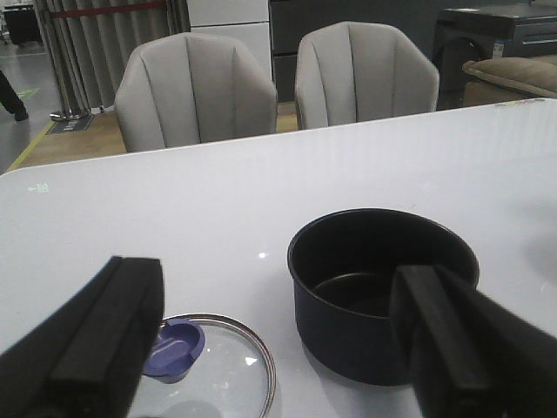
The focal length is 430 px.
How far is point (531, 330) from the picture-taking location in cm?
7.6

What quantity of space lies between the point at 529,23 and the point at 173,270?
1.959m

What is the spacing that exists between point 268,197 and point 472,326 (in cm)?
61.8

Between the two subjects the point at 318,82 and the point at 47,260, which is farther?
the point at 318,82

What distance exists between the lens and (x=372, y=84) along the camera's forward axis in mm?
1432

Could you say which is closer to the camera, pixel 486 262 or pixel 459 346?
pixel 459 346

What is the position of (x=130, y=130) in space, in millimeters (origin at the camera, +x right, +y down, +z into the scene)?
(-433, -174, 1252)

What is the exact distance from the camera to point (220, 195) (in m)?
0.714

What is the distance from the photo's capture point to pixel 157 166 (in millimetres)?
833

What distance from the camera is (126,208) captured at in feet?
2.259

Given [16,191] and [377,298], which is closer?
[377,298]

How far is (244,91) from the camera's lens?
133.4 cm

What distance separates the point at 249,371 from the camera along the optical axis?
1.304 ft

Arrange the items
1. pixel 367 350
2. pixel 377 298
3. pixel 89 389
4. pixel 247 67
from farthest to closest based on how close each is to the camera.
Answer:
pixel 247 67 → pixel 377 298 → pixel 367 350 → pixel 89 389

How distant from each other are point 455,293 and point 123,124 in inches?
49.92

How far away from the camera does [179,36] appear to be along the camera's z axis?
53.45 inches

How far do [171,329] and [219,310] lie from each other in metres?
0.101

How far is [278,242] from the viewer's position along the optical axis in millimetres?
580

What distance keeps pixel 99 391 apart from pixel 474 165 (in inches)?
31.10

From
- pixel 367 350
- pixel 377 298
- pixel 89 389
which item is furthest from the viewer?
pixel 377 298

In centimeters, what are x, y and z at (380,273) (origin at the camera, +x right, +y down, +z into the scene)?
(11.6, 9.6, 49.1)

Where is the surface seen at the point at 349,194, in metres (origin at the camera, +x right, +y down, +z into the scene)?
(0.113, 0.008, 0.689)

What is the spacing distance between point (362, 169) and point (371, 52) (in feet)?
2.554
